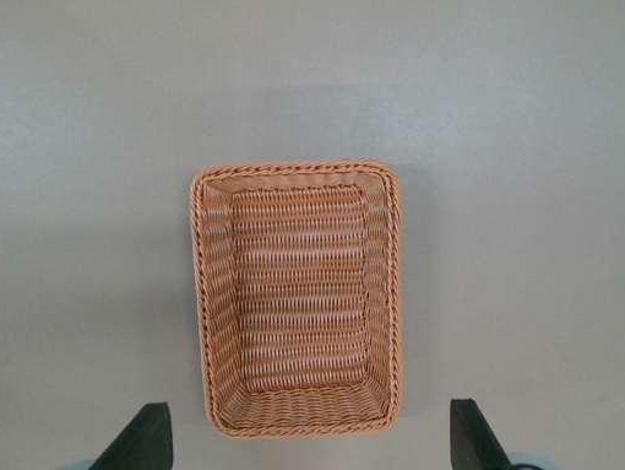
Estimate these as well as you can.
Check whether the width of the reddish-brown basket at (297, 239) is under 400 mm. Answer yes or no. yes
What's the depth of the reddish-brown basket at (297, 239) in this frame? Its depth is about 0.616 m.
